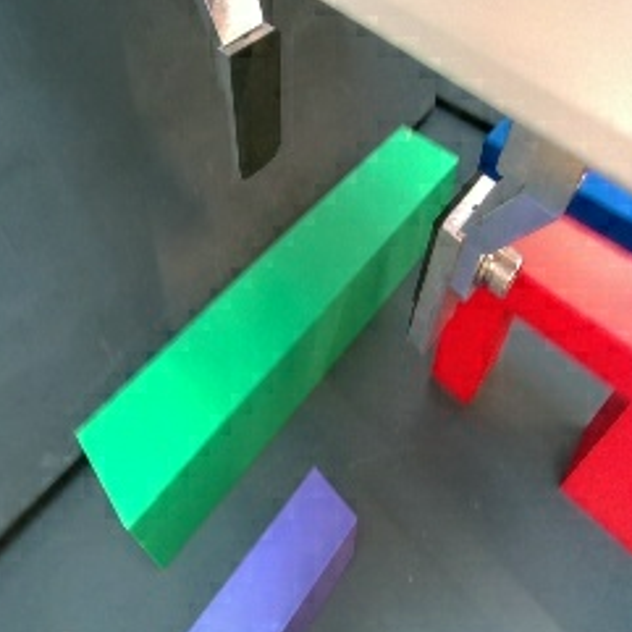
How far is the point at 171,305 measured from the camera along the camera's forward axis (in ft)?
0.628

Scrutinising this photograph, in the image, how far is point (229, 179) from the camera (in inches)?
8.21

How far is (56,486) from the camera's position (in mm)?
174

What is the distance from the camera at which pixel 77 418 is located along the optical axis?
16.9 centimetres

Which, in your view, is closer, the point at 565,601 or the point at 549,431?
the point at 565,601

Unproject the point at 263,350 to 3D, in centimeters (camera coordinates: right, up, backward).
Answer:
(-2.1, -1.0, -16.1)

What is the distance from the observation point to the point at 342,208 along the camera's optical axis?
20.1cm

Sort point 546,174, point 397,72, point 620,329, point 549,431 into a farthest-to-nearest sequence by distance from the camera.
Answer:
point 397,72 > point 549,431 > point 620,329 > point 546,174

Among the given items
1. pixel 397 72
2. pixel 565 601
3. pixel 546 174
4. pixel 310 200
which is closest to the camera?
pixel 546 174

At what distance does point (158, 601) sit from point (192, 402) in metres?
0.058

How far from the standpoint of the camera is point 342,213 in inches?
7.82

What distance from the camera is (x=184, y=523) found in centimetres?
15.5

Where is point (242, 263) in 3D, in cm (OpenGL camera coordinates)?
(-3.8, 2.0, -21.2)

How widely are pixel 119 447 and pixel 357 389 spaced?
104 millimetres

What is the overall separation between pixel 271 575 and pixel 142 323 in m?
0.104

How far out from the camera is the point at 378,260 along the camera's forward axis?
19.3 centimetres

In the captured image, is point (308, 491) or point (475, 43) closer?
point (475, 43)

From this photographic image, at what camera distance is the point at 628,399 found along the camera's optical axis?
0.136 meters

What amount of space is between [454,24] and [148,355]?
164mm

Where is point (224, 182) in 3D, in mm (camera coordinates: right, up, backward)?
(-47, 51, -207)

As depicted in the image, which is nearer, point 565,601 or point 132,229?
point 565,601

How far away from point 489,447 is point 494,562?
1.44 inches

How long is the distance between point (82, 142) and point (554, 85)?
0.586 ft
